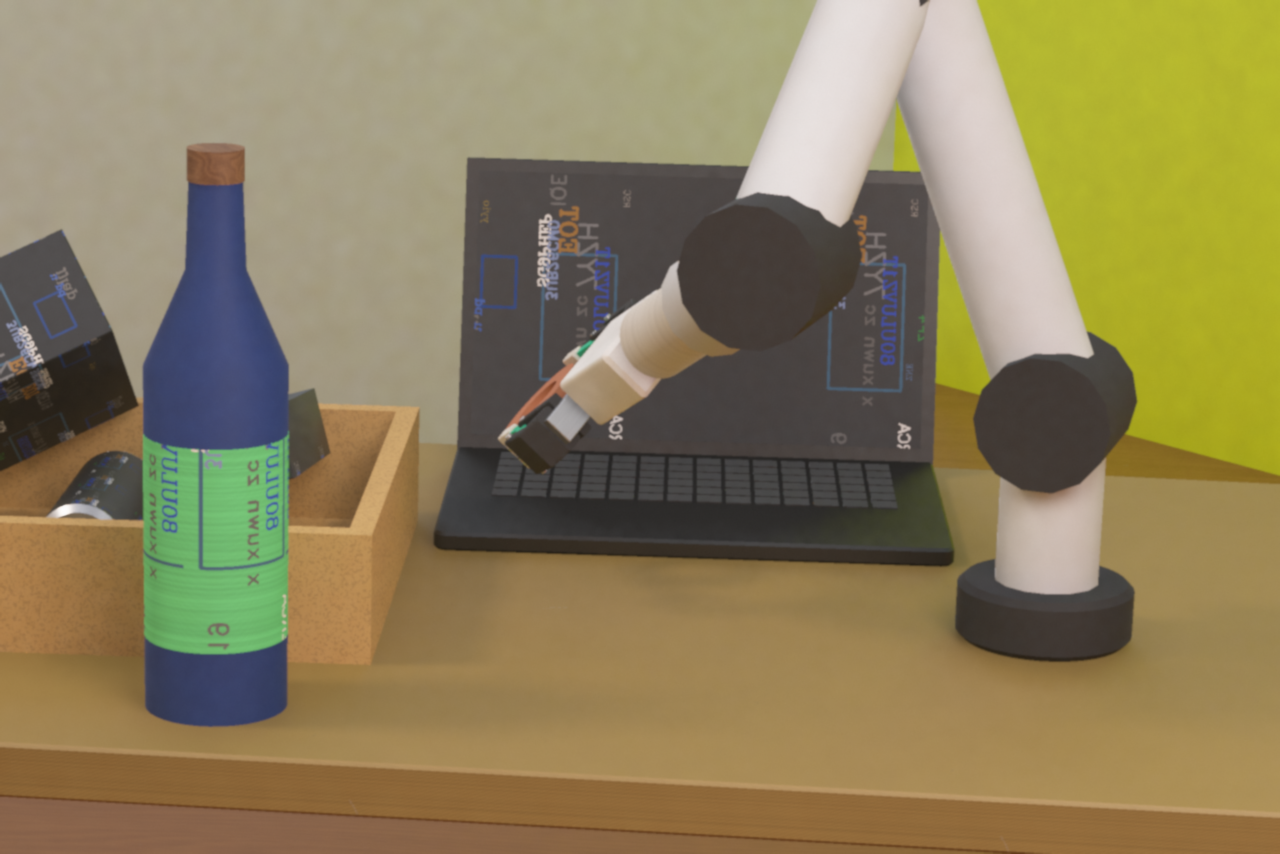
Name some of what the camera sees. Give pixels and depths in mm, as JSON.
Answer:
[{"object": "laptop", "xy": [713, 429], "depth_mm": 2312}]

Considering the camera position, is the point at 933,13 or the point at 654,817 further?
the point at 933,13

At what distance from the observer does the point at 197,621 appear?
1762 mm

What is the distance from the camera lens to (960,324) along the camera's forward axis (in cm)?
580.0

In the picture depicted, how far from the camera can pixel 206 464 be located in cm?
174.2

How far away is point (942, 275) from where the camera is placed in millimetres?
5816

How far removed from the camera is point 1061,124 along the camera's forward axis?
5.560 m

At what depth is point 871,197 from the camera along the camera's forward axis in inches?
91.18

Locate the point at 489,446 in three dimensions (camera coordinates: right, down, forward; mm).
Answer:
(-103, 13, 2314)

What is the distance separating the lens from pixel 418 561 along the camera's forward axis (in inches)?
82.09

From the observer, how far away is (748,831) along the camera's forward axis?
1721 millimetres

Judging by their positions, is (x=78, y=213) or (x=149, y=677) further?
(x=78, y=213)

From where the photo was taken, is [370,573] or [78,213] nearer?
[370,573]

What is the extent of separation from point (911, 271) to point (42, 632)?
709 millimetres

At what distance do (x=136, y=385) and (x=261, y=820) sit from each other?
4.424 ft

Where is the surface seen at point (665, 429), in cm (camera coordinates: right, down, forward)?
(1.7, 0.2, 231.3)

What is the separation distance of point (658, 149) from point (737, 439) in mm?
3227

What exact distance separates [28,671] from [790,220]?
490mm
